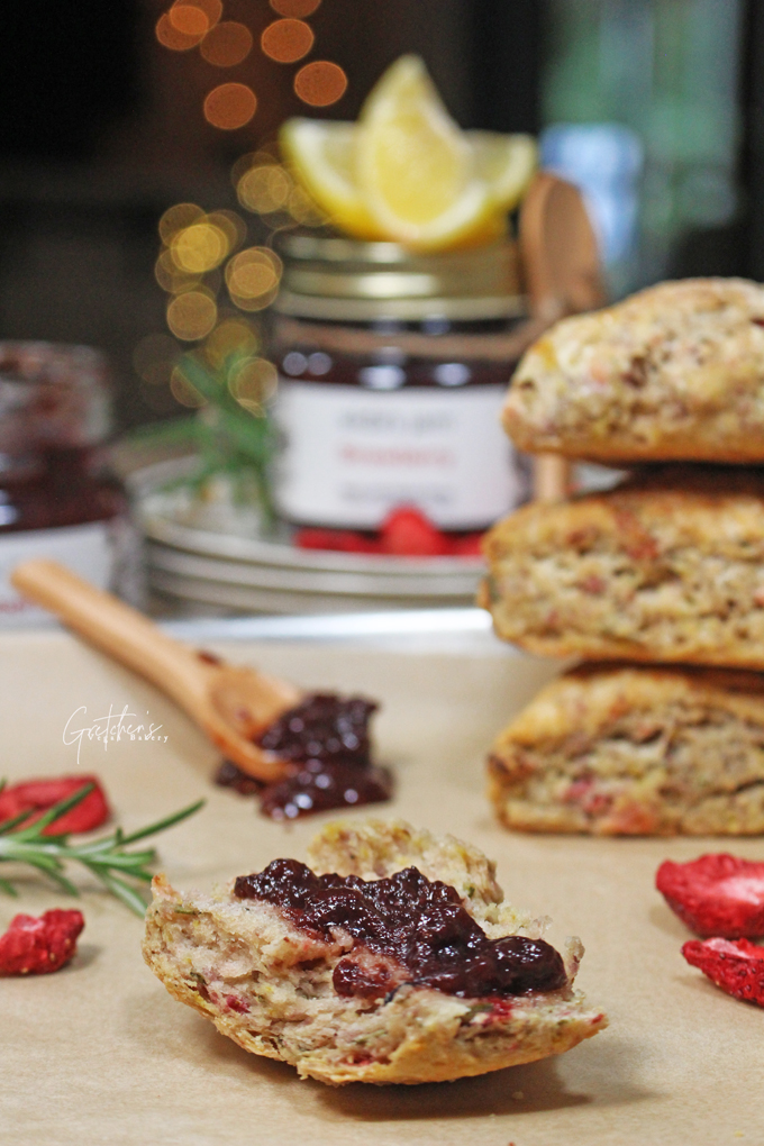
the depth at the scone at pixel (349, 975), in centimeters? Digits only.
38.1

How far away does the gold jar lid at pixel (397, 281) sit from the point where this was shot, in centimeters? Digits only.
59.8

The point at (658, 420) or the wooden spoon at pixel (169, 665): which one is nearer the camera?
point at (658, 420)

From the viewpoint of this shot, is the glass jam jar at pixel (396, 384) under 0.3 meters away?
no

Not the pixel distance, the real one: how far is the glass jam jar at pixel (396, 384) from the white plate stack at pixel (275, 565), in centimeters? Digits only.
6.0

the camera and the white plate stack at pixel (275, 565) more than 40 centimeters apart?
yes

